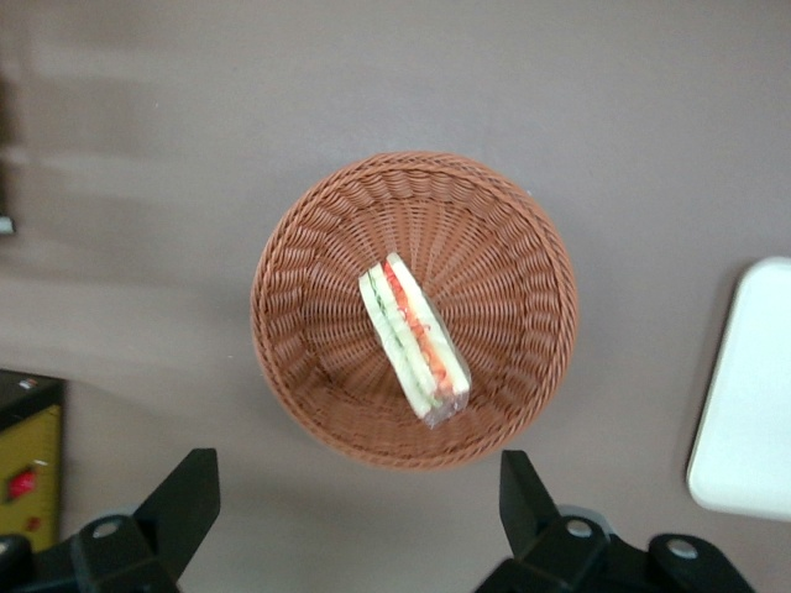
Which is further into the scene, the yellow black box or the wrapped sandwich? The yellow black box
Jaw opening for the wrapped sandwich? 5 centimeters
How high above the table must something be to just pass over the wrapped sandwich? 13 centimeters
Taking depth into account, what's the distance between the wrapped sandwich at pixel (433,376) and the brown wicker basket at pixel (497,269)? 14 centimeters
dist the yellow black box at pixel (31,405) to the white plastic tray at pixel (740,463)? 72 centimeters
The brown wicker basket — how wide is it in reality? 29 centimeters
